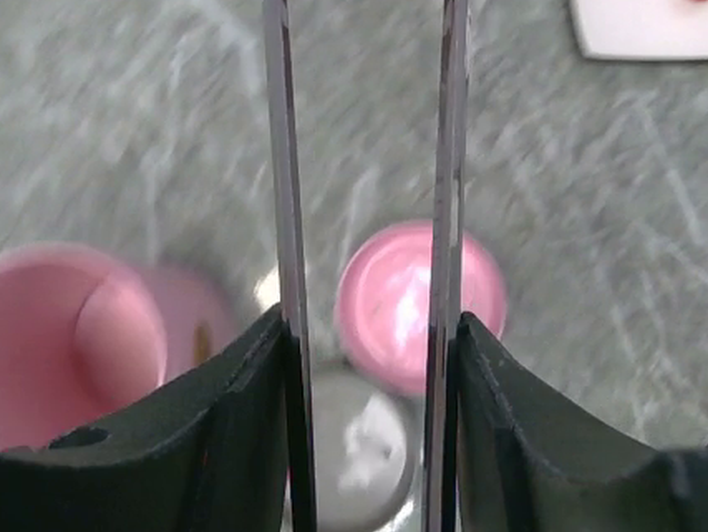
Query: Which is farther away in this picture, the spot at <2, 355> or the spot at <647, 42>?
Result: The spot at <647, 42>.
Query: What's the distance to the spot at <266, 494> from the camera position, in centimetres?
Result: ~10.9 cm.
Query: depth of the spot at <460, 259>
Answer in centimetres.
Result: ~44.2 cm.
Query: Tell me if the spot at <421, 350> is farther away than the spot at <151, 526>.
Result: Yes.
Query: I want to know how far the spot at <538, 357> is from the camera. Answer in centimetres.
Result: ~45.5 cm.
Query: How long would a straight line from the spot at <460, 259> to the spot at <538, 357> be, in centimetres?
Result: ~9.1 cm.
